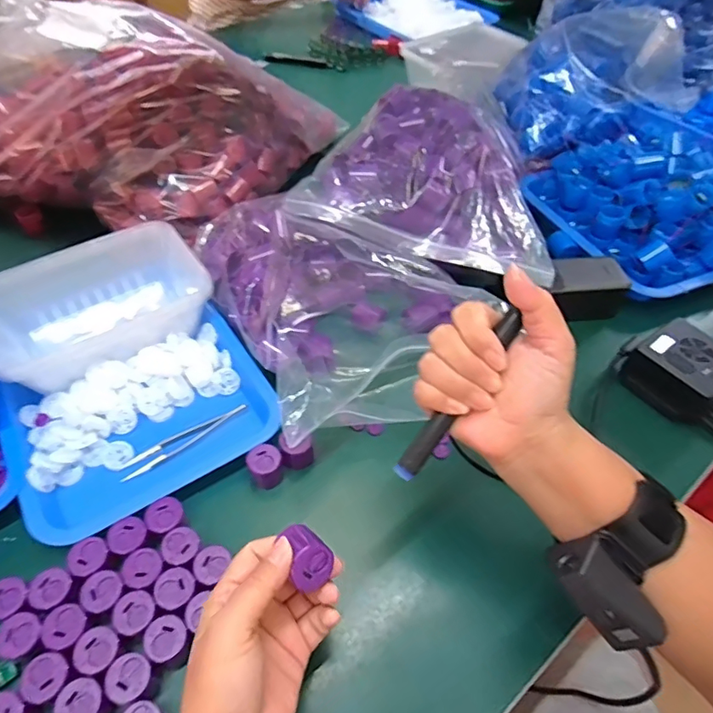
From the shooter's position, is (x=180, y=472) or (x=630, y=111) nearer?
(x=180, y=472)

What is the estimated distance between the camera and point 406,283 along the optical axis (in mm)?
571

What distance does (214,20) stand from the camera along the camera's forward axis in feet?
4.367

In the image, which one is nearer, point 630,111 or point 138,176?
point 138,176

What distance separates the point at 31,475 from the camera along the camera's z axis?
41.0 centimetres

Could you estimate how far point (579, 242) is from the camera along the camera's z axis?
2.127ft

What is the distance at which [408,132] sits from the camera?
23.39 inches

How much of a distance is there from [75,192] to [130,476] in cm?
38.0

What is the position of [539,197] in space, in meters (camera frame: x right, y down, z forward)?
(0.249, -0.219, 0.714)

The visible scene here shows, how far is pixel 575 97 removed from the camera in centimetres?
72.8

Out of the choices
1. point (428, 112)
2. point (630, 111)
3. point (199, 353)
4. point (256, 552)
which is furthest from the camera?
point (630, 111)

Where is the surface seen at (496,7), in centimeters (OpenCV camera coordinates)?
(33.0, -83.1, 122.7)

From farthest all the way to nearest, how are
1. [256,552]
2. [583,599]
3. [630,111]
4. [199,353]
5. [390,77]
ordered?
[390,77] > [630,111] > [199,353] > [256,552] > [583,599]

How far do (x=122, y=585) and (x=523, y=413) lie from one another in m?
0.304

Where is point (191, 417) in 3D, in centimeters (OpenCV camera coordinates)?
(-16.2, 5.9, 48.8)

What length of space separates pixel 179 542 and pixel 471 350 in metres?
0.261

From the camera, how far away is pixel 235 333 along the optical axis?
521 mm

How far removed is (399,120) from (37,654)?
61.9cm

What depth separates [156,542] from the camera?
1.249 feet

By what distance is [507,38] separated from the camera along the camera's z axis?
93.0 cm

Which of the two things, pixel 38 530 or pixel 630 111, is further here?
pixel 630 111

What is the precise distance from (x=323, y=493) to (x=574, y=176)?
0.528 metres

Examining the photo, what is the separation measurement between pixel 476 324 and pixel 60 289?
0.453m
